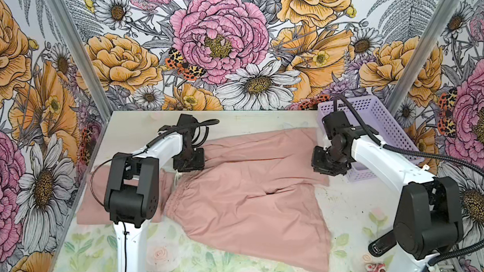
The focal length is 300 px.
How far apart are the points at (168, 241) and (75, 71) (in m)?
0.68
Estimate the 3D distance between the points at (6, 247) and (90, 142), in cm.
48.7
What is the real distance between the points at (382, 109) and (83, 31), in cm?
112.6
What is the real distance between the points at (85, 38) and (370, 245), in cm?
113.9
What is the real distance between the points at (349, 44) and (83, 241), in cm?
108.4
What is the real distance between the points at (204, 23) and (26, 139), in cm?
62.8
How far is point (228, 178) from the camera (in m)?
0.95
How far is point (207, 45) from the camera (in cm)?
104.4
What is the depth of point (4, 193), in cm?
72.0
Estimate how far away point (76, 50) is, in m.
1.01
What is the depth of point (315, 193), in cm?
99.7
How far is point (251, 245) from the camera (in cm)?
85.7
